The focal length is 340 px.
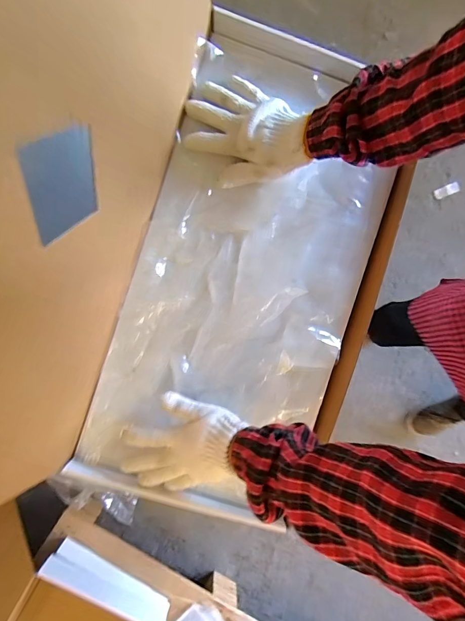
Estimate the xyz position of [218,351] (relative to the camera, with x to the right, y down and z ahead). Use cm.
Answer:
(-2.0, 5.8, 46.9)

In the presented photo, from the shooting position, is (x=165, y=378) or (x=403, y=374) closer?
(x=165, y=378)

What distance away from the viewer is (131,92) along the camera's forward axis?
23.35 inches

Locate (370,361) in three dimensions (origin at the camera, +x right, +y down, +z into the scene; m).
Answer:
(0.421, 0.158, 1.014)

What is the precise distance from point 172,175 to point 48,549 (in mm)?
912

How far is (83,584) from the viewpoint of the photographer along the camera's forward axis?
0.785 metres

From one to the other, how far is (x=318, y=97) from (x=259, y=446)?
0.471 meters

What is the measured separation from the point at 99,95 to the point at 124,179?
0.139m

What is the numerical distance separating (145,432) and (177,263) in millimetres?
230

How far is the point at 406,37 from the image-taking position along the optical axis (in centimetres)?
110.2

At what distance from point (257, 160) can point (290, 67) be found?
6.41 inches

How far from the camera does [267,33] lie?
47.8 cm

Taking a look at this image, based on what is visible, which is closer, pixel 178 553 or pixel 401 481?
pixel 401 481

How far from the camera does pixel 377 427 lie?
1046 mm

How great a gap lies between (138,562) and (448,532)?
975 mm

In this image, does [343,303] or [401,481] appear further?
[343,303]

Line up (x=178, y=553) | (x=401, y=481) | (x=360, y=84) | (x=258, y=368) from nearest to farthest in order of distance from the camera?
(x=401, y=481)
(x=360, y=84)
(x=258, y=368)
(x=178, y=553)

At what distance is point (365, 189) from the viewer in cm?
48.3

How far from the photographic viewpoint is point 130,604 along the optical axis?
2.636ft

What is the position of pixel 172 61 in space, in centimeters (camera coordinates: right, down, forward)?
(-9.2, -38.0, 54.9)

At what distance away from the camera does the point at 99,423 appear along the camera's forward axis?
1.526 ft

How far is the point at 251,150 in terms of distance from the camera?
1.500 ft

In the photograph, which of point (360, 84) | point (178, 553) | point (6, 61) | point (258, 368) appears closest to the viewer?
point (360, 84)
